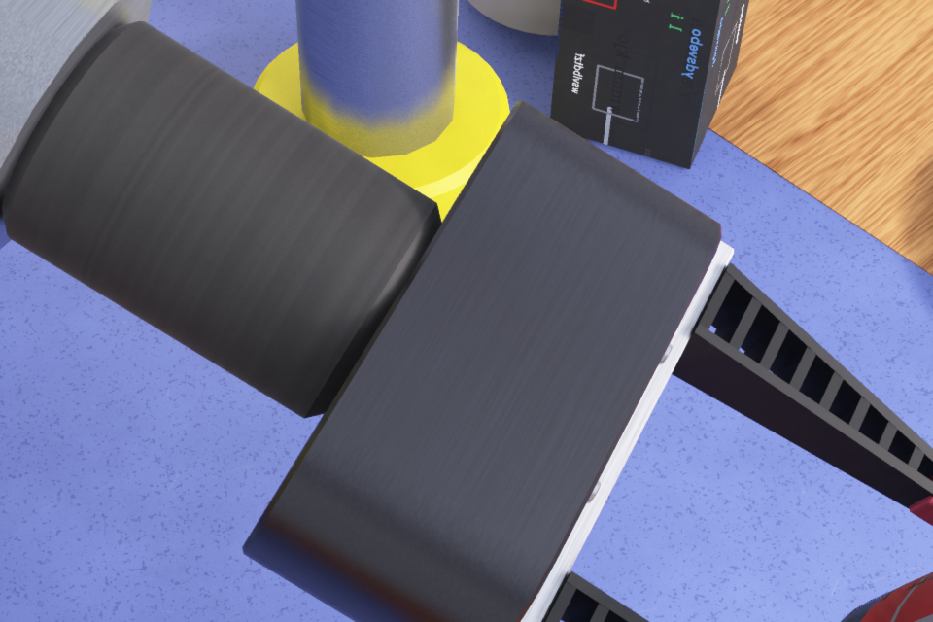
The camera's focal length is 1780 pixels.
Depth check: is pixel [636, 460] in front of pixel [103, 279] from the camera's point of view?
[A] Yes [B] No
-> B
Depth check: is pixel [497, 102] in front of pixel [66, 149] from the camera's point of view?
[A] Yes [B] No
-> B
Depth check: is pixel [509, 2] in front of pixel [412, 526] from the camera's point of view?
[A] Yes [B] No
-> B
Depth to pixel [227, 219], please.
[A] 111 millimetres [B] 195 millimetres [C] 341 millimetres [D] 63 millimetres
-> C
